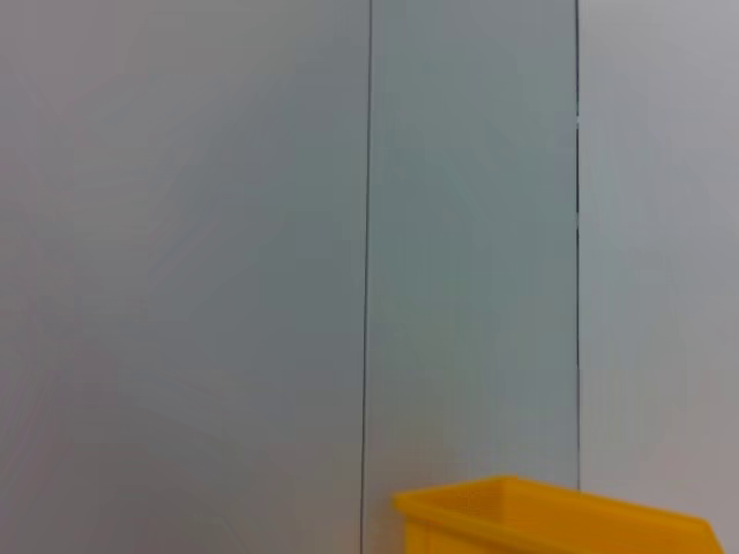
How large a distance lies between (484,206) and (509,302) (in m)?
0.102

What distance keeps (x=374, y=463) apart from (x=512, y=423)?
0.199 m

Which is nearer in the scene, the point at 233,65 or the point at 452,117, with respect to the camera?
the point at 233,65

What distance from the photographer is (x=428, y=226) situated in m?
0.624

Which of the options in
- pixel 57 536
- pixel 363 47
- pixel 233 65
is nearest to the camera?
pixel 57 536

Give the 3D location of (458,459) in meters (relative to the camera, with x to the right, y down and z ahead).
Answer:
(0.087, 0.161, 0.630)

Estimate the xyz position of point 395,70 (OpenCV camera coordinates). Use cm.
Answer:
(2.9, -18.0, 60.7)

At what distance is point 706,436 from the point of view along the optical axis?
731 millimetres

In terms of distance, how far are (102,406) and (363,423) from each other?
8.41 inches

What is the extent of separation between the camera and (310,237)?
52.0 cm

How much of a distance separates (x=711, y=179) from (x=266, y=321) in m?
0.532

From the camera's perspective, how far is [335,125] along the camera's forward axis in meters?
0.548

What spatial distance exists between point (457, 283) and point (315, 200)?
0.185 m

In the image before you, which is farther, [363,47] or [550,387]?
[550,387]

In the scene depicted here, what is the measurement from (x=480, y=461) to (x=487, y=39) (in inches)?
16.38

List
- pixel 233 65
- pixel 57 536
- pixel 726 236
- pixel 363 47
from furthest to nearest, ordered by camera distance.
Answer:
pixel 726 236
pixel 363 47
pixel 233 65
pixel 57 536

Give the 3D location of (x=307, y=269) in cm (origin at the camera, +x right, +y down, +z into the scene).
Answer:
(-4.0, -0.8, 51.6)

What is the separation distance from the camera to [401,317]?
58.8cm

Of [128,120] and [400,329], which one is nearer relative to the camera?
[128,120]

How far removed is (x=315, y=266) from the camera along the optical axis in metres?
0.522

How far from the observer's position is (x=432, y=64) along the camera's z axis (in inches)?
25.39

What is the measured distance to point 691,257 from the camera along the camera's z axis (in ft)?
2.479

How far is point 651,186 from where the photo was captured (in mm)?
782
